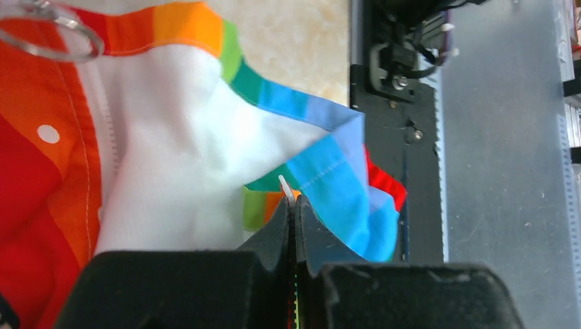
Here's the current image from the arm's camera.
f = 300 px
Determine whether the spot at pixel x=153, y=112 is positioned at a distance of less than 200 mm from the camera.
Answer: Yes
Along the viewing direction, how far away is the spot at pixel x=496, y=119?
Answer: Around 15.3 in.
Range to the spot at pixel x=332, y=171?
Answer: About 7.5 in from the camera.
